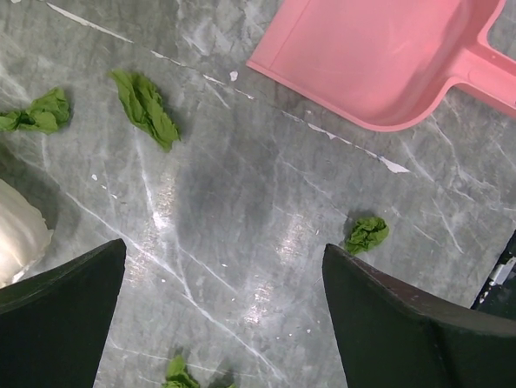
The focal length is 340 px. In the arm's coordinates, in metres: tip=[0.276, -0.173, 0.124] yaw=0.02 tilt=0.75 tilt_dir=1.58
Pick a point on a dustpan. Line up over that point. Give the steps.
Dustpan: at (377, 52)
Going straight down, the gripper lands at: (228, 214)
Gap right in the image ≈ 0.107 m
Gap up in the image ≈ 0.120 m
Image right, in the arm's axes = (cos(yaw), sin(yaw)) = (cos(0.02), sin(0.02)) = (1.000, 0.020)
Image up, in the arm's axes = (-sin(yaw), cos(yaw)) = (-0.020, 1.000)
Move = gap right × image right + gap up × image up = 0.107 × (1.000, 0.020) + 0.120 × (-0.020, 1.000) = (0.105, 0.122) m
New position = tip + move = (0.276, -0.173) + (0.105, 0.122) = (0.381, -0.051) m
Distance to move = √(0.105² + 0.122²) = 0.161 m
Lined up before the move (within 0.02 m)? 0.161 ≥ 0.02, so no
